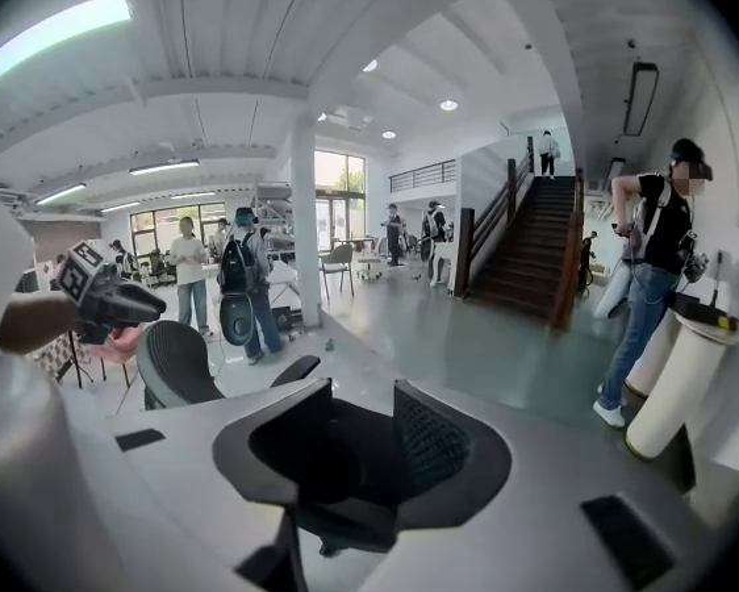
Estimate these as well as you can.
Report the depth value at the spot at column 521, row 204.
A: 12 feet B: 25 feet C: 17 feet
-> A
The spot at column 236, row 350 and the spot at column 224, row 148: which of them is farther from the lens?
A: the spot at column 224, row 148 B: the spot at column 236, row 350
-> A
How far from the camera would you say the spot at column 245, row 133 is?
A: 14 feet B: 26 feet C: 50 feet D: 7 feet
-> D
